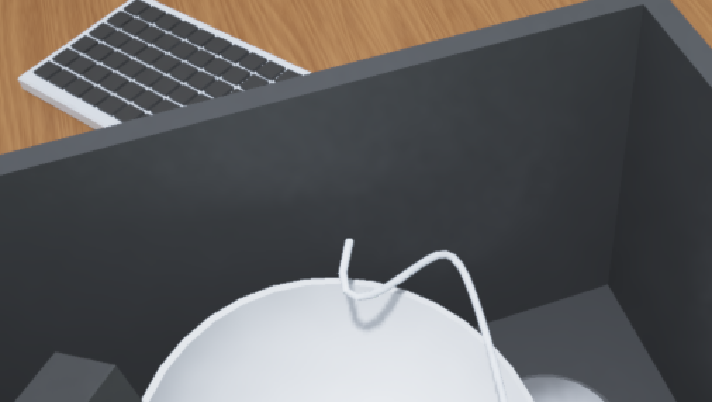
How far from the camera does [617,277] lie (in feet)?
1.902

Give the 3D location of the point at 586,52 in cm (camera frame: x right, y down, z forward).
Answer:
(10.9, -7.0, 45.2)

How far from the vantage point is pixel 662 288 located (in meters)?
0.514

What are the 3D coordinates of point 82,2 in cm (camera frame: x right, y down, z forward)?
(-23.9, -17.4, 87.3)

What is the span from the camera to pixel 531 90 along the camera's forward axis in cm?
46.0

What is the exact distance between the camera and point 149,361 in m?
0.526

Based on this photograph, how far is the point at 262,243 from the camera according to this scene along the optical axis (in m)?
0.485

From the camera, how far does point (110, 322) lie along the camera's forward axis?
0.495 m

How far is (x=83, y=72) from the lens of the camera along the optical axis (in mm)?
781

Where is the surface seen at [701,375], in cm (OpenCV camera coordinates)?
(18.1, 9.2, 49.5)

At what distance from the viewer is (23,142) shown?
29.81 inches

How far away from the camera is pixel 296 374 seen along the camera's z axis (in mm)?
471
